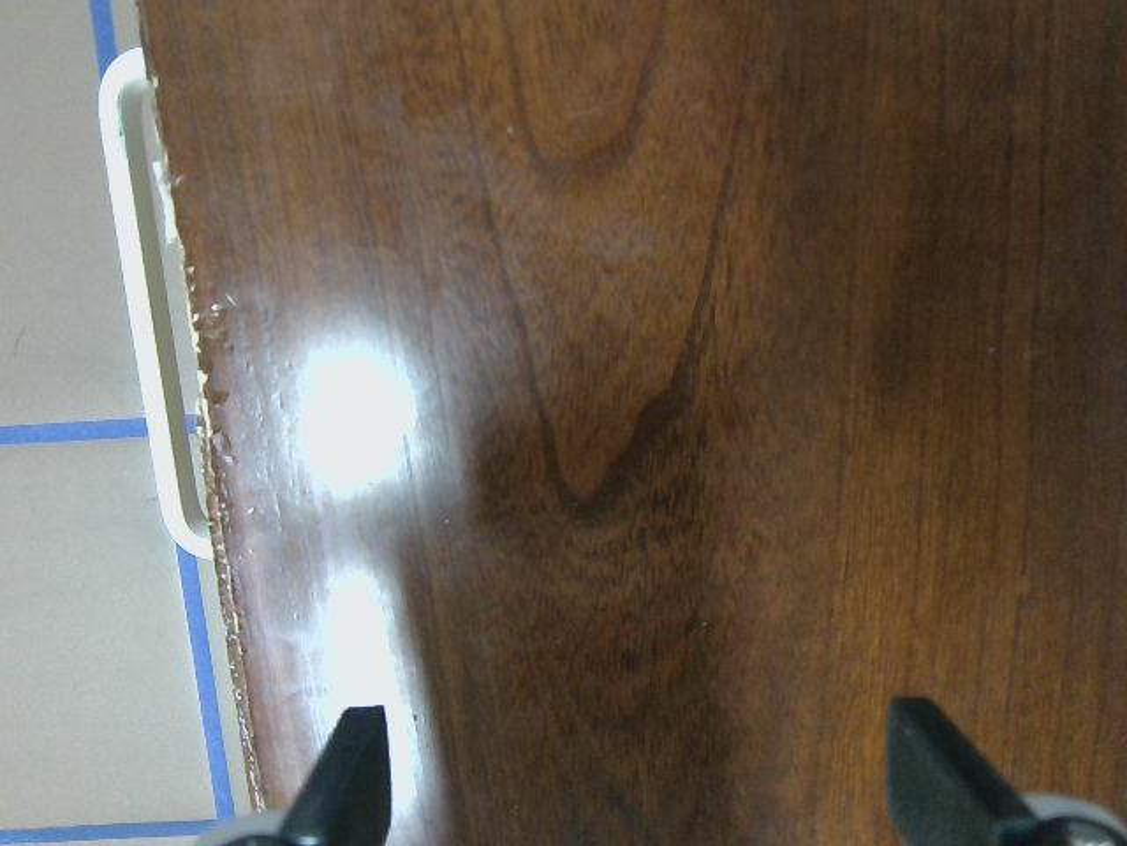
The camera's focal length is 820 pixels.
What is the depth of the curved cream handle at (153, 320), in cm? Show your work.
Physical span ≈ 15.9 cm
Edge pixels: (119, 57), (184, 547)
Span in pixels = √((184 − 119)² + (547 − 57)²) = 494 px
Depth = focal length × physical span ÷ span in pixels = 820 × 15.9 ÷ 494 = 26.4 cm
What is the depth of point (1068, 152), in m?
0.208
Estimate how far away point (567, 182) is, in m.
0.209
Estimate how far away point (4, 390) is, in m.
0.429
